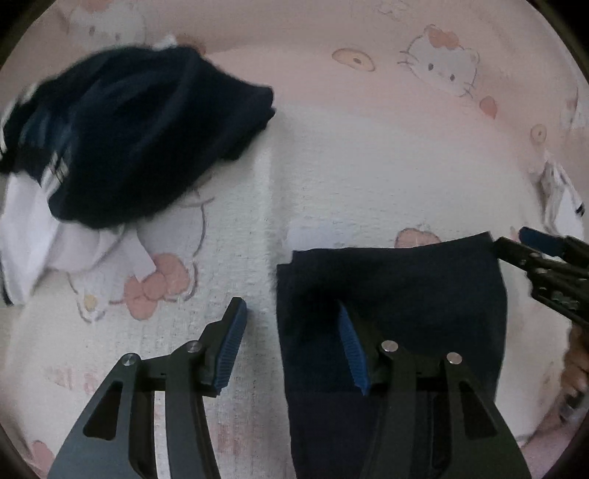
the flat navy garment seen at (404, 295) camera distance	14.2cm.
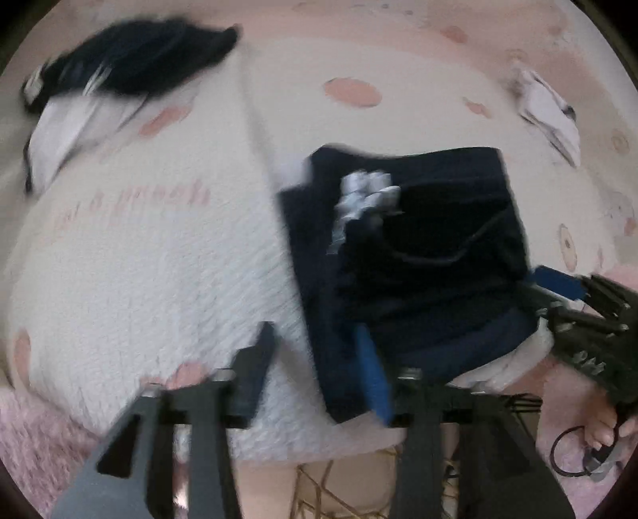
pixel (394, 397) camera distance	7.1cm.
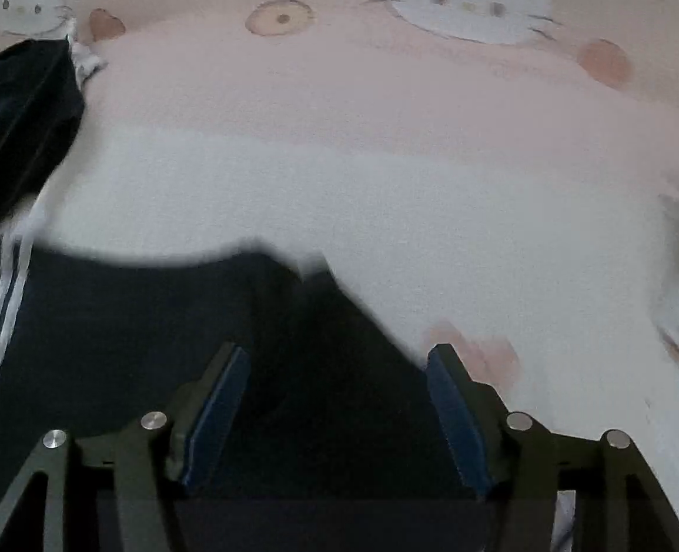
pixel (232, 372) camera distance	10.4cm.
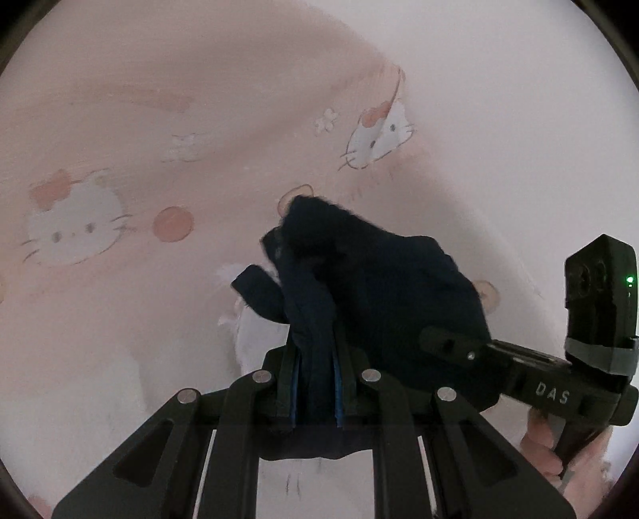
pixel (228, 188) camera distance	37.2cm.
